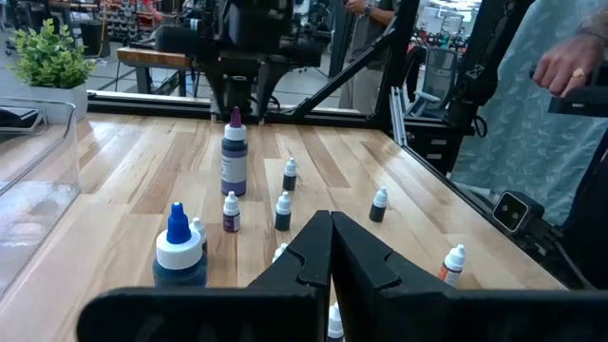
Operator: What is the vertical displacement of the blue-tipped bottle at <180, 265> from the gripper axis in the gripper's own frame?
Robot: down 0.063 m
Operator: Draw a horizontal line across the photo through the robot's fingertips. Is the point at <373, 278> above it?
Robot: no
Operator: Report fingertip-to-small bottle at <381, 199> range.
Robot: ~0.308 m
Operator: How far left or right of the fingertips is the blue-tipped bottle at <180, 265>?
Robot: left 0.089 m
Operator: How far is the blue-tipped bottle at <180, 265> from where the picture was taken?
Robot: ~0.191 m
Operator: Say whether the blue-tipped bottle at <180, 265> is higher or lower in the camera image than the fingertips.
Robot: lower
